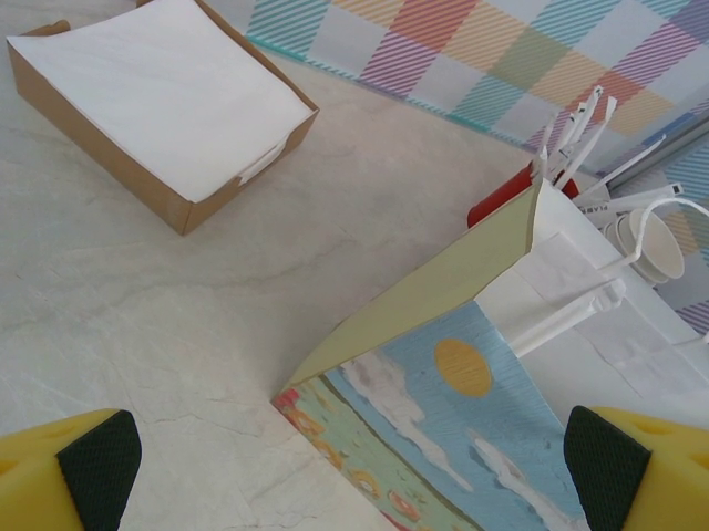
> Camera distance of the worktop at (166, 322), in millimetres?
379 mm.
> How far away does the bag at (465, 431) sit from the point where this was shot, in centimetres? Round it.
22 cm or so.
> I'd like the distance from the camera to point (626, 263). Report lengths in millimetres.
I'd estimate 241 mm.
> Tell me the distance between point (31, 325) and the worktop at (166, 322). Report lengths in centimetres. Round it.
10 cm or so.
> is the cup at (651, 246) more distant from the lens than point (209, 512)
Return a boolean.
True
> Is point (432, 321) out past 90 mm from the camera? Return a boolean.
True
